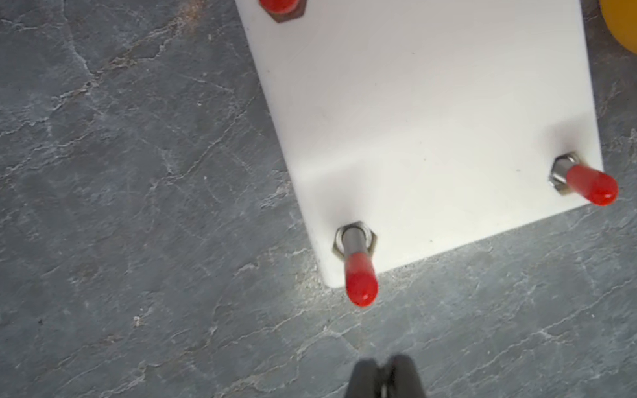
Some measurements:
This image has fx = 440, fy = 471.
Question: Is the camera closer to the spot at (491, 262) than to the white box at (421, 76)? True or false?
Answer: False

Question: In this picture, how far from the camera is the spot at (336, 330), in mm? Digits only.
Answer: 291

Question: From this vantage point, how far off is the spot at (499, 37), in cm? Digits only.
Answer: 13.0

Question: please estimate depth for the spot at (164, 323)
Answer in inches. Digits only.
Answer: 11.3

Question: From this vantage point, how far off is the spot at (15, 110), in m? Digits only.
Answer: 0.247

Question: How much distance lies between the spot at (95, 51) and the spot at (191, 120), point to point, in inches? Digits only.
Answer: 2.3

